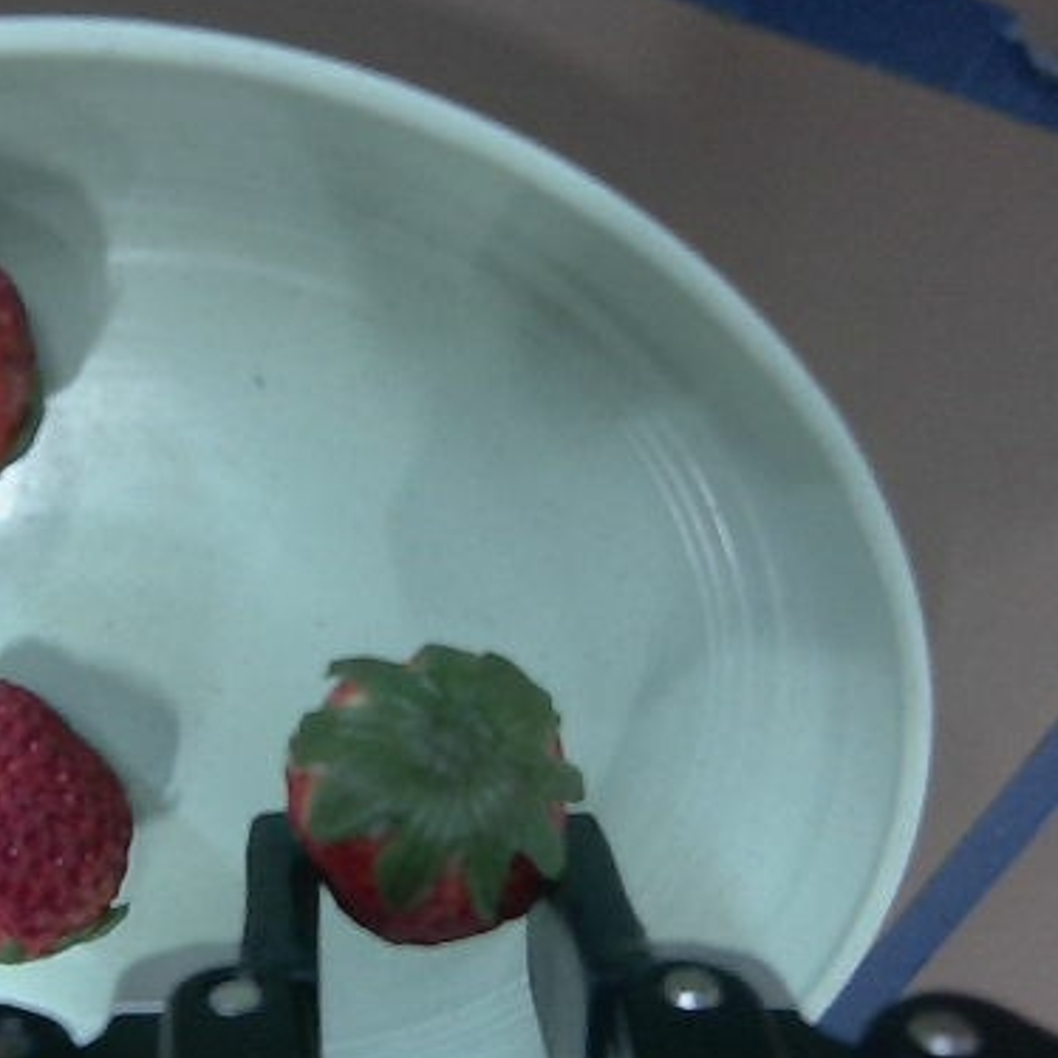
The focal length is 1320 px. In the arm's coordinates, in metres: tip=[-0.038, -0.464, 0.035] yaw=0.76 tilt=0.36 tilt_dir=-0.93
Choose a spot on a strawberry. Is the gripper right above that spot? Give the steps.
Strawberry: at (431, 824)
Where the gripper would land: (428, 713)
Gap right in the picture: about 0.000 m
Gap up in the picture: about 0.028 m (measured in the arm's xy plane; from this camera angle, the point appears below the landing spot)
Picture right, in the arm's axes = (cos(yaw), sin(yaw)) = (cos(0.76), sin(0.76)) = (0.725, 0.689)
Picture up, in the arm's axes = (-sin(yaw), cos(yaw)) = (-0.689, 0.725)
Move = gap right * picture right + gap up * picture up = 0.000 * (0.725, 0.689) + 0.028 * (-0.689, 0.725) = (-0.019, 0.020) m
Goal = tip + move = (-0.038, -0.464) + (-0.019, 0.020) = (-0.057, -0.444) m
Length of the move = sqrt((-0.019)^2 + 0.020^2) = 0.028 m
Lined up (within 0.02 m)? 0.028 >= 0.02, so no
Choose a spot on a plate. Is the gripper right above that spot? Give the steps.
Plate: at (595, 459)
Where the gripper would land: (428, 713)
Gap right in the picture: about 0.019 m
Gap up in the picture: about 0.044 m
Picture right, in the arm's axes = (cos(yaw), sin(yaw)) = (cos(0.76), sin(0.76)) = (0.725, 0.689)
Picture up, in the arm's axes = (-sin(yaw), cos(yaw)) = (-0.689, 0.725)
Move = gap right * picture right + gap up * picture up = 0.019 * (0.725, 0.689) + 0.044 * (-0.689, 0.725) = (-0.017, 0.045) m
Goal = tip + move = (-0.038, -0.464) + (-0.017, 0.045) = (-0.055, -0.419) m
Length of the move = sqrt((-0.017)^2 + 0.045^2) = 0.048 m
Lined up (within 0.02 m)? 0.048 >= 0.02, so no
